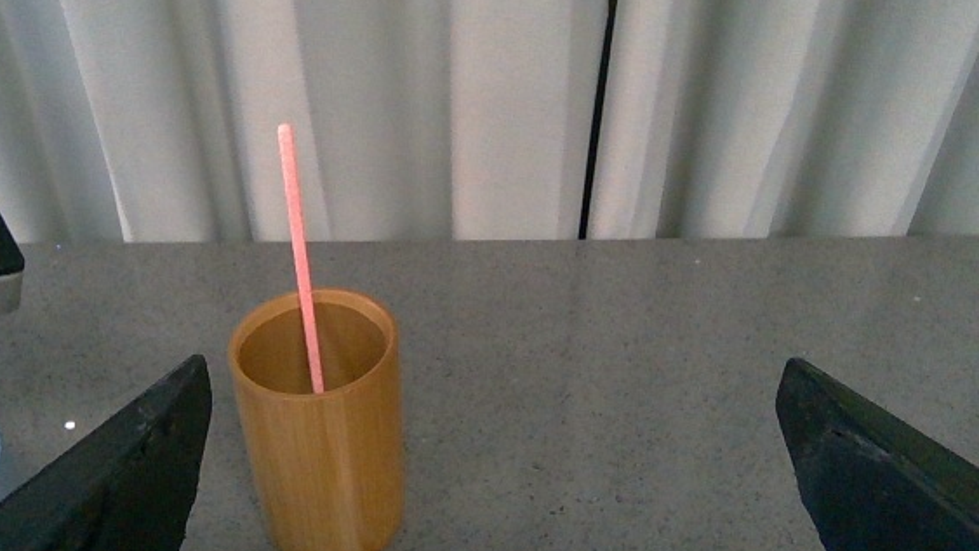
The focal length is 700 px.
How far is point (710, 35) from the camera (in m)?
0.593
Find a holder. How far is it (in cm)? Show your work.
Location: (319, 438)
Endpoints: (244, 433), (400, 425)
Span in pixels = sqrt((400 - 244)**2 + (433 - 425)**2) = 156 px
Physical span ~ 7.5 cm
Distance = focal length * physical span / span in pixels = 700 * 7.5 / 156 = 33.7 cm
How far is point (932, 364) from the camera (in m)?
0.502
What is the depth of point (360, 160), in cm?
61.9
